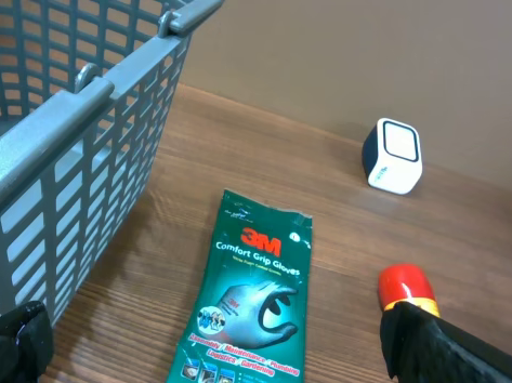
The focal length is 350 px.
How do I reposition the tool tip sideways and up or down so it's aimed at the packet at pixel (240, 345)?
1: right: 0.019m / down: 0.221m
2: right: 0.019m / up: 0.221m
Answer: 1
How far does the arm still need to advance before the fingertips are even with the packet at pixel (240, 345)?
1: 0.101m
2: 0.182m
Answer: 2
